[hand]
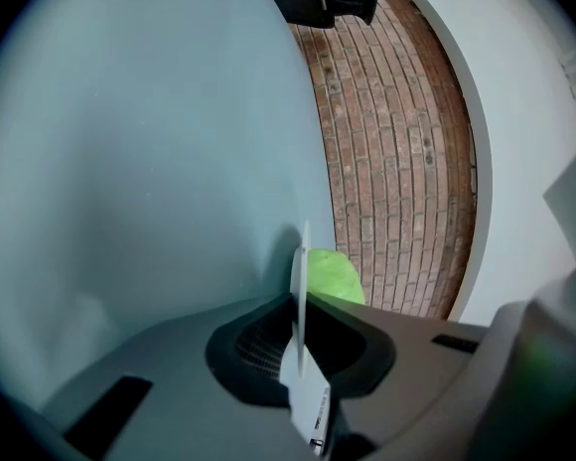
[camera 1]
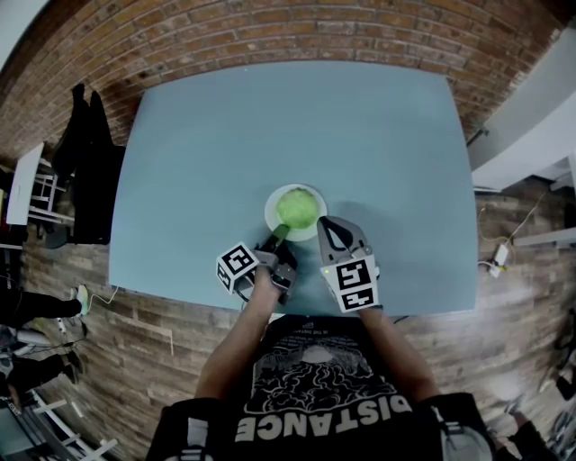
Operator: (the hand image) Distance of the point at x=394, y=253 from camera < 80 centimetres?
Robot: yes
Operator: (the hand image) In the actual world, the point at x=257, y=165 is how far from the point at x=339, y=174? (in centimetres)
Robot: 52.6 centimetres
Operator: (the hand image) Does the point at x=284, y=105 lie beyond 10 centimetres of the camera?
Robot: yes
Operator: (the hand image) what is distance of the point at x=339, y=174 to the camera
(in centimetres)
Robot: 55.9 centimetres
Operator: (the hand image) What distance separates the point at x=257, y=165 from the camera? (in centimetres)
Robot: 12.2 centimetres
